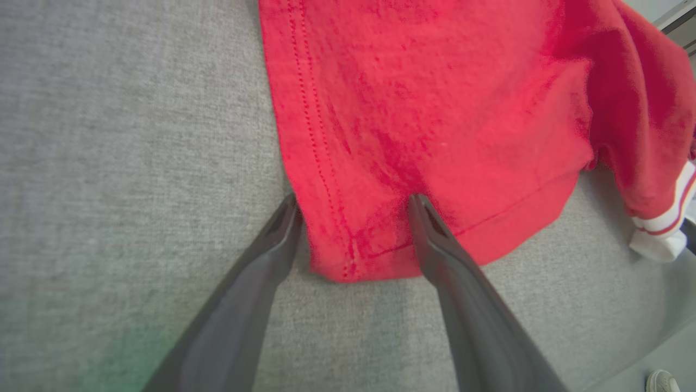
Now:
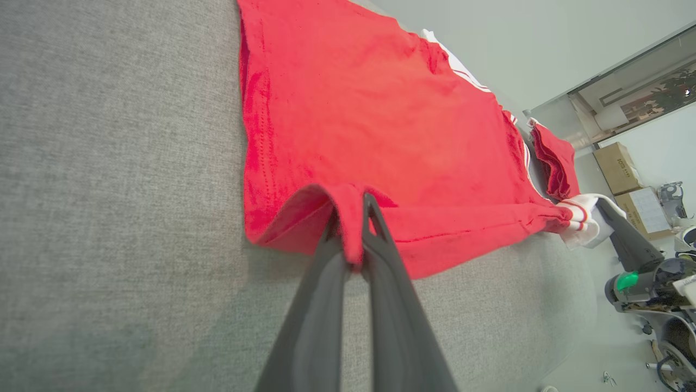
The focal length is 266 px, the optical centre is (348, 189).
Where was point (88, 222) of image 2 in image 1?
[164, 43]
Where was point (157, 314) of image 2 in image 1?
[243, 147]
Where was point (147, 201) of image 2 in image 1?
[224, 32]
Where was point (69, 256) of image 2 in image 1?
[144, 72]
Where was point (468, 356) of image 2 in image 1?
[604, 271]
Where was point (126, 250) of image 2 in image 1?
[205, 75]
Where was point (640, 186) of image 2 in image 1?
out of view
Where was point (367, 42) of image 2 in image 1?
out of view
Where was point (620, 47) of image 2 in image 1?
out of view
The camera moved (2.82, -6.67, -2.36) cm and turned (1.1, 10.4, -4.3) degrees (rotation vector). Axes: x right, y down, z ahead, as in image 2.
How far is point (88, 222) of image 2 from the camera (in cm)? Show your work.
In image 1: (164, 43)
Lens distortion: too large to triangulate
Depth by eye ≈ 9.9 cm
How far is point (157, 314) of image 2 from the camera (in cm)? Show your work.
In image 1: (243, 147)
Lens distortion: small
With the camera's turn undone = (243, 147) rotated by (-1.1, -10.4, 4.3) degrees = (186, 138)
Parallax in y = 138 − 314 = -176 px
Pixels from centre = 138 − 189 = -51 px
Depth = (focal length × move down − pixels from centre × move ahead) ÷ parallax = (266 × (-6.67) − (-51) × (-2.36)) ÷ (-176) = (-1774.22 − 120.36) ÷ (-176) = -1894.58 ÷ (-176) = 10.8 cm
